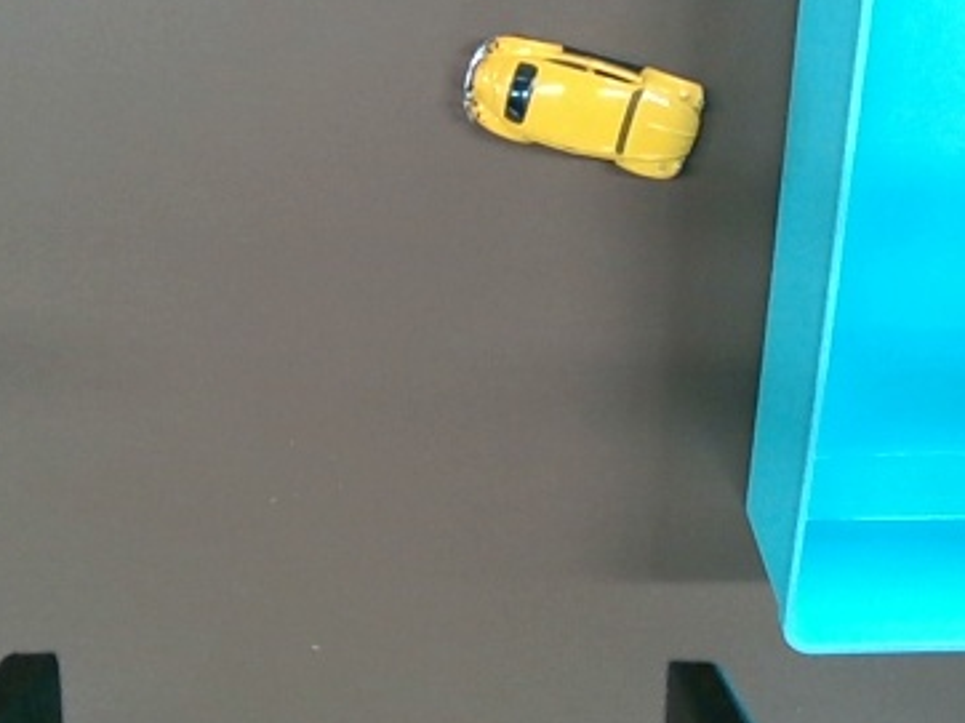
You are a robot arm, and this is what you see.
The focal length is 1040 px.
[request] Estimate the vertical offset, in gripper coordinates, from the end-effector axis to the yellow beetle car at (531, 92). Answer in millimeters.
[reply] Up by 120 millimeters.
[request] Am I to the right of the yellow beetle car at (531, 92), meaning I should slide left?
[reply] No.
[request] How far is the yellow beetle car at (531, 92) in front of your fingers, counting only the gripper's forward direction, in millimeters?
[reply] About 305 millimeters.
